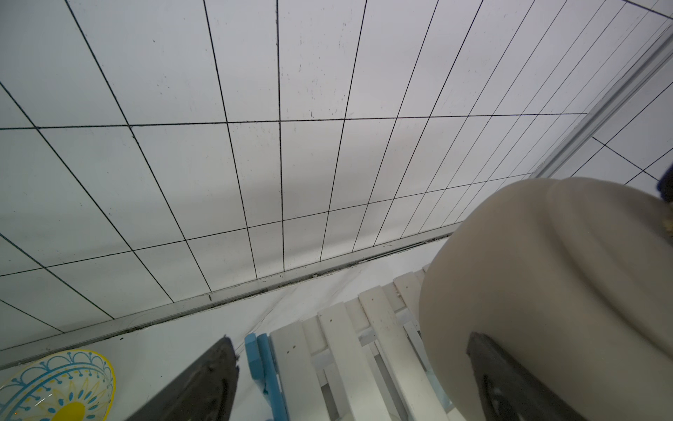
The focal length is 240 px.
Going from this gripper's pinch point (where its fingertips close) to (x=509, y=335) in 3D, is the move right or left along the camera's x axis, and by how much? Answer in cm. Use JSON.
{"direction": "right", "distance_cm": 5.3}

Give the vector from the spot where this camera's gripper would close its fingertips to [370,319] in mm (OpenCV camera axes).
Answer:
(15, 18, 63)

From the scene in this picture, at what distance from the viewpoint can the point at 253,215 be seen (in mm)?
321

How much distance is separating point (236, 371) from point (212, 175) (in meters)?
0.212

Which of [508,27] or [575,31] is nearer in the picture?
[508,27]

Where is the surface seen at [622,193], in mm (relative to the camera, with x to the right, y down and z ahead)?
(91, -6, 78)

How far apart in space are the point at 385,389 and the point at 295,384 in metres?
0.055

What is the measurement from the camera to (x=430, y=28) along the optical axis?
239 millimetres

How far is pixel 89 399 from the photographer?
0.963ft

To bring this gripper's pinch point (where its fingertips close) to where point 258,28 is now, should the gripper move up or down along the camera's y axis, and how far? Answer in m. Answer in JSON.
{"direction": "up", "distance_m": 0.186}

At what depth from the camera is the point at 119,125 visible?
19.9 cm

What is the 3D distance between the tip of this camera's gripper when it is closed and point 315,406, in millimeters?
56

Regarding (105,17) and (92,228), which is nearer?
(105,17)

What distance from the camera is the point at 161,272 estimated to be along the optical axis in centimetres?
33.4

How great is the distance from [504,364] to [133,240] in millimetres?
368

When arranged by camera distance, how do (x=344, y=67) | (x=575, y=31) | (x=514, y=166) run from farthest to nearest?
(x=514, y=166), (x=575, y=31), (x=344, y=67)

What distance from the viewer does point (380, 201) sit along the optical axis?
1.407 feet

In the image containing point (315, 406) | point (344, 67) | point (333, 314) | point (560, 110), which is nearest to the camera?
point (315, 406)

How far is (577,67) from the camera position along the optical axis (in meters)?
0.384

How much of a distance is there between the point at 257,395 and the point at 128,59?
384 mm

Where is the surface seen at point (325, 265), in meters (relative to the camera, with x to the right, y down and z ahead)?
(-0.046, 0.105, 0.488)

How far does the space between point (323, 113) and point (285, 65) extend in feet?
0.197

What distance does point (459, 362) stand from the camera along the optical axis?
9.7 centimetres

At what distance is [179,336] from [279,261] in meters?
0.174

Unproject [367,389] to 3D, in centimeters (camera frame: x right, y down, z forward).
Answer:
(1.1, 9.5, 13.5)

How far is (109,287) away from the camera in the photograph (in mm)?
317

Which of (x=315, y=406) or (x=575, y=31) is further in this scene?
(x=575, y=31)
